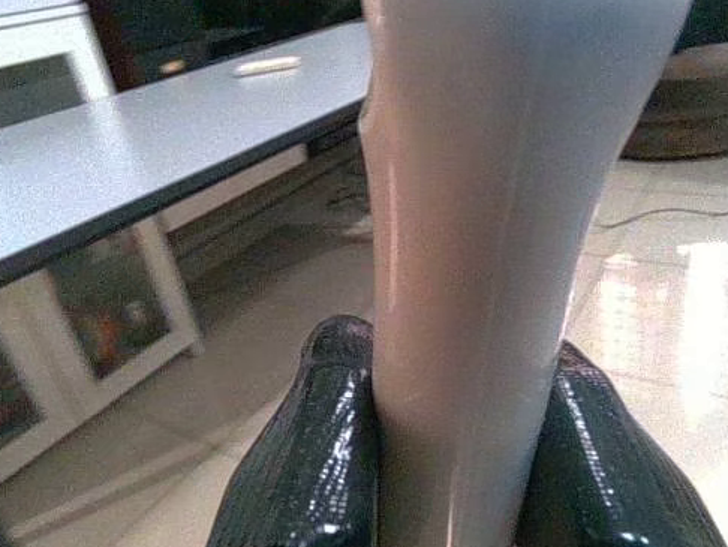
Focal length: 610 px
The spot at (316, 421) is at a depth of 67 millimeters.
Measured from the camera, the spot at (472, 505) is 70 millimeters away.
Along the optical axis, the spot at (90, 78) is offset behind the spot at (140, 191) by 584 millimeters.
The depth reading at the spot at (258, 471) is 66 millimeters.
